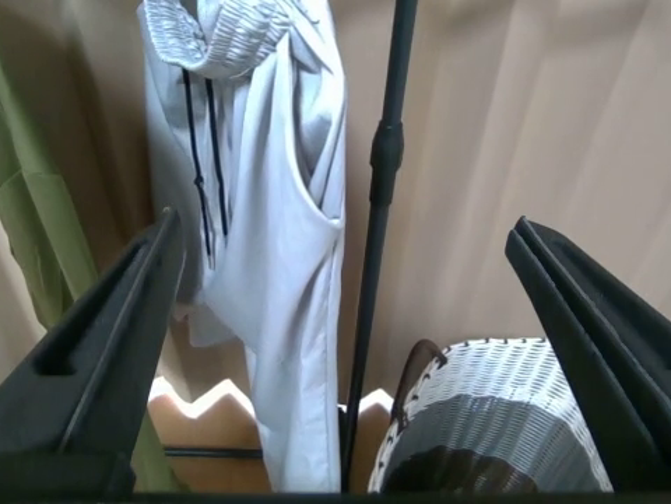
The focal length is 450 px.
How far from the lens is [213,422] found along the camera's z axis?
1.025 meters

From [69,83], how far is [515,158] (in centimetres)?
70.0

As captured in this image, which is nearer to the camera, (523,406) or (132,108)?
(132,108)

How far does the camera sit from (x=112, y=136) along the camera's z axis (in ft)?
2.106

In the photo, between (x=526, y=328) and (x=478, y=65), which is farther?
(x=526, y=328)

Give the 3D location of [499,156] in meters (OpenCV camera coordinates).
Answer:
(0.280, -0.164, 0.789)

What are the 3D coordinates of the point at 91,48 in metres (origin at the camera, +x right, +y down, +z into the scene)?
(-0.310, -0.258, 0.558)

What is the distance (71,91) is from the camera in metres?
0.591

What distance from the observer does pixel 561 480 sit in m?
0.871

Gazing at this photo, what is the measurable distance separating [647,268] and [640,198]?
0.192m

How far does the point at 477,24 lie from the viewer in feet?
2.089

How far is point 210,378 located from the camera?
1082 mm

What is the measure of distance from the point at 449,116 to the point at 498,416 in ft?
1.899

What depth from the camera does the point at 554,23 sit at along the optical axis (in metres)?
0.651

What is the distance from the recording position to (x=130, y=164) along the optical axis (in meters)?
0.679

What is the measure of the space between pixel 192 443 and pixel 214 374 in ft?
0.529

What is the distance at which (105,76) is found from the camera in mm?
583

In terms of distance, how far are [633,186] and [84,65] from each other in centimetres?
89.7

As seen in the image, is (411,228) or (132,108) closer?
(132,108)

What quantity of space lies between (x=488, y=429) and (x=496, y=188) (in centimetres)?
47.5

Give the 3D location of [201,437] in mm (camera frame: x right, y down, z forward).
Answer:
(-300, 416, 998)
